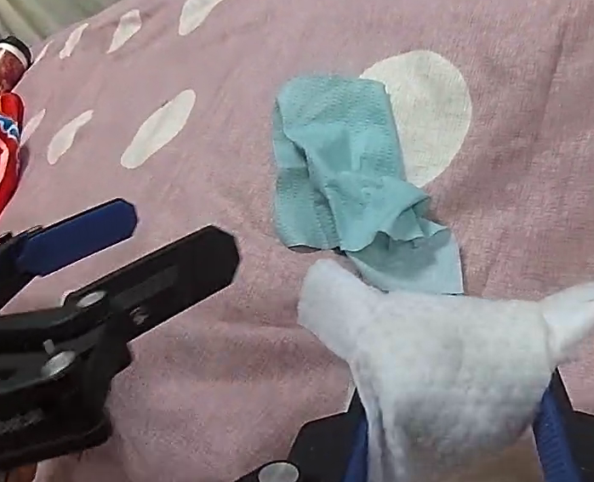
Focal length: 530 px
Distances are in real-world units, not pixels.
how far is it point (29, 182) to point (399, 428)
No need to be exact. 537 millimetres
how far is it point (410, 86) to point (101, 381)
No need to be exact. 182 millimetres
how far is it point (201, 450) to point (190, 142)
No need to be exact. 193 millimetres
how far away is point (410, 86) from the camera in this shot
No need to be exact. 229 millimetres
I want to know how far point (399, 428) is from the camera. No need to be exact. 99 millimetres
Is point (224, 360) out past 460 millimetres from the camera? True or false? false
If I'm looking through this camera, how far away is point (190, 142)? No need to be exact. 311 millimetres
